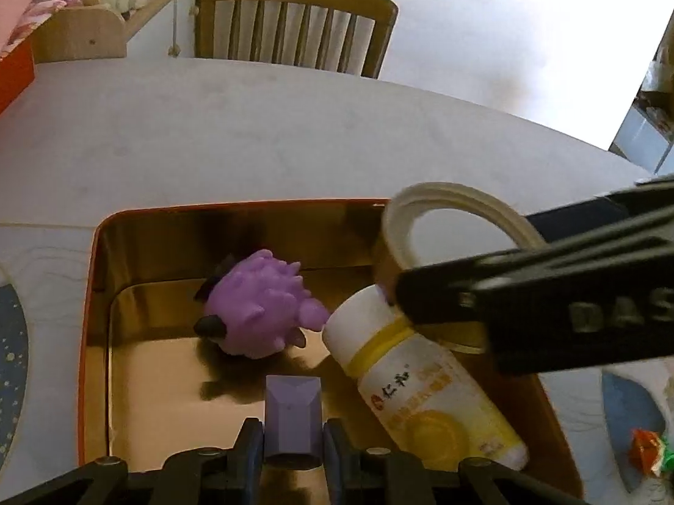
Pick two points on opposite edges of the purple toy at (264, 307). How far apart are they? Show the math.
True size: about 4.9 cm
Endpoints: (211, 339), (302, 285)
Size in pixels = sqrt((302 - 211)^2 + (339 - 285)^2) = 106 px
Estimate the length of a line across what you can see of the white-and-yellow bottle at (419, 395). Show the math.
True size: about 4.1 cm
Endpoints: (383, 425), (459, 364)
Size in pixels = sqrt((459 - 383)^2 + (425 - 364)^2) = 97 px
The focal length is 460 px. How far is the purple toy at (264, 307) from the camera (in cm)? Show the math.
Distance from the camera = focal length * true size / size in pixels = 460 * 4.9 / 106 = 21.3 cm
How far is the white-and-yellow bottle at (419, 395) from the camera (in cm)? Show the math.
Distance from the camera = focal length * true size / size in pixels = 460 * 4.1 / 97 = 19.4 cm
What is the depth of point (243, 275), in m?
0.20
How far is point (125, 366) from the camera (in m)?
0.22
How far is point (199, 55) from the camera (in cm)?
93.9
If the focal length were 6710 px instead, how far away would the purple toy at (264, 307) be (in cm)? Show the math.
Distance from the camera = focal length * true size / size in pixels = 6710 * 4.9 / 106 = 310.2 cm
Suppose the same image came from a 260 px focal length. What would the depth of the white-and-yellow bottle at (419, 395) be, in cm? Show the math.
Distance from the camera = focal length * true size / size in pixels = 260 * 4.1 / 97 = 11.0 cm
